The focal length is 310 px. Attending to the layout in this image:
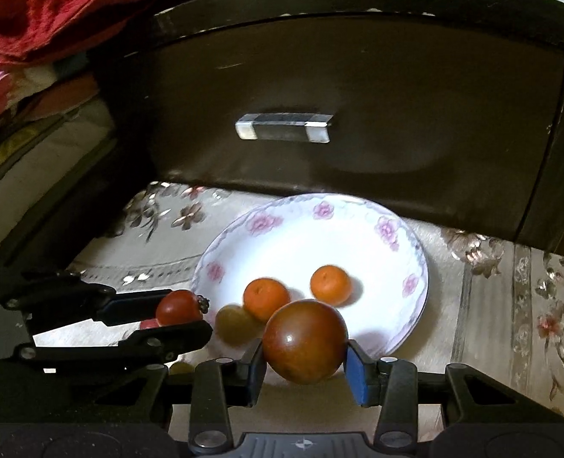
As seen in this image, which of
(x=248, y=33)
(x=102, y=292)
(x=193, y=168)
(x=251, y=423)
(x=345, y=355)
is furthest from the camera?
(x=193, y=168)

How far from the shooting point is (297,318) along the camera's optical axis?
4.82 inches

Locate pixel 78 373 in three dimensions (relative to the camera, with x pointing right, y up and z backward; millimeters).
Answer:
(-77, -50, -90)

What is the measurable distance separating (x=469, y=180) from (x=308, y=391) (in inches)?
8.25

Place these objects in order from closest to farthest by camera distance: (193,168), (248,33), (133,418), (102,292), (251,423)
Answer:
(133,418) → (102,292) → (251,423) → (248,33) → (193,168)

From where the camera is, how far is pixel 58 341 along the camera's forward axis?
10.10 inches

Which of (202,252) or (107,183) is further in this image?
(107,183)

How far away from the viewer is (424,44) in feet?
0.584

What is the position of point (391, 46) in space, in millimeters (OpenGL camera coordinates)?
(75, 135, -191)

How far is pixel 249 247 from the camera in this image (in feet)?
0.928

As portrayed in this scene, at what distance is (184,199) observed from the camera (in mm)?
382

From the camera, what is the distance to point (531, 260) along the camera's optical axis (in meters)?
0.216

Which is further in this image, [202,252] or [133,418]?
[202,252]

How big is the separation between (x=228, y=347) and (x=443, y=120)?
0.756ft

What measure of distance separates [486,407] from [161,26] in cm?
35.7

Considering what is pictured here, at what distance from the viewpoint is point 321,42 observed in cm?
21.4

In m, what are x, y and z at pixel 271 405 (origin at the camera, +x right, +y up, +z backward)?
(-0.009, -0.117, -0.188)

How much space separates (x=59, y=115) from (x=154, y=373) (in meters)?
0.402

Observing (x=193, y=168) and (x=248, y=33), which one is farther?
(x=193, y=168)

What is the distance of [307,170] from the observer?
308mm

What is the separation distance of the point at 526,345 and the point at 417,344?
0.089m

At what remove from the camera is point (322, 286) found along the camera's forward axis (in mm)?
221

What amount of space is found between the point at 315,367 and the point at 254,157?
25.3 centimetres
